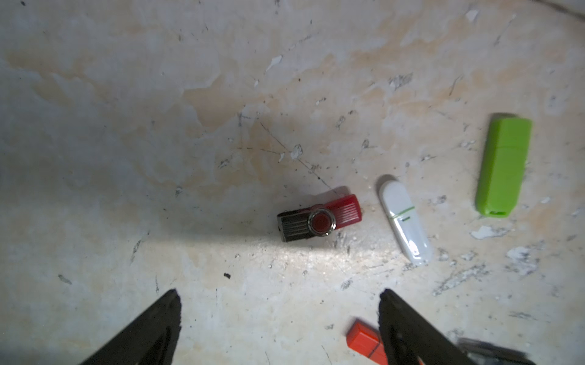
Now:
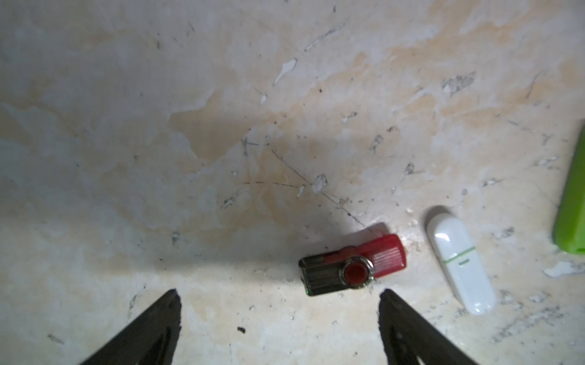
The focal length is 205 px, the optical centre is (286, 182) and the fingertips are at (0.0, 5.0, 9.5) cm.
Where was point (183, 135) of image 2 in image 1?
[192, 107]
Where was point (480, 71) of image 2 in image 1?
[416, 73]
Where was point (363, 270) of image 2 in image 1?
[326, 220]
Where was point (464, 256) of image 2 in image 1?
[406, 214]
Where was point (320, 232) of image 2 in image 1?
[296, 192]
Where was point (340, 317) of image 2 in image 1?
[310, 266]
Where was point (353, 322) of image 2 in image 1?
[321, 272]
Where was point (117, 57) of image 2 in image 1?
[147, 45]
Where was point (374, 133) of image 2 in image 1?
[338, 115]
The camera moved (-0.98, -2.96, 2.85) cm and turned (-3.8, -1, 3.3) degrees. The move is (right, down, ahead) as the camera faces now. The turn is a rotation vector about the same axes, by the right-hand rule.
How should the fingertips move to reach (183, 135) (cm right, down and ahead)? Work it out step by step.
Match in image 1: (192, 107)
Lens distortion: small, but non-square pixels can throw off triangulation
Depth ≈ 10.7 cm
Right of the camera ≈ -5.3 cm
Down from the camera ≈ -2.3 cm
From the fingertips = (right, down, depth) - fingertips = (-5.3, -2.3, 10.7) - (0.0, 5.0, 9.5) = (-5.3, -7.3, 1.2) cm
Between the fingers? no
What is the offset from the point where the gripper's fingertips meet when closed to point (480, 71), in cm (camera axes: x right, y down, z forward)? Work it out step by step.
Match in image 1: (416, 73)
Lens distortion: small
With the camera's turn undone = (416, 73) rotated by (3.8, 1, -3.3) degrees = (419, 46)
Disparity in x = 419 - 480 = -61 px
Pixels from centre = 419 - 286 = 133 px
Depth = (focal length · move right - pixels from centre · move ahead) / disparity = (205 · (-0.98) - 133 · 2.85) / (-61) = (-200.9 - 379.05) / (-61) = -579.95 / (-61) = 9.5 cm
Right of the camera ≈ 9.1 cm
Down from the camera ≈ -4.9 cm
From the fingertips = (right, down, depth) - fingertips = (9.1, -4.9, 9.5) - (0.0, 5.0, 9.5) = (9.1, -9.9, 0.0) cm
Between the fingers? no
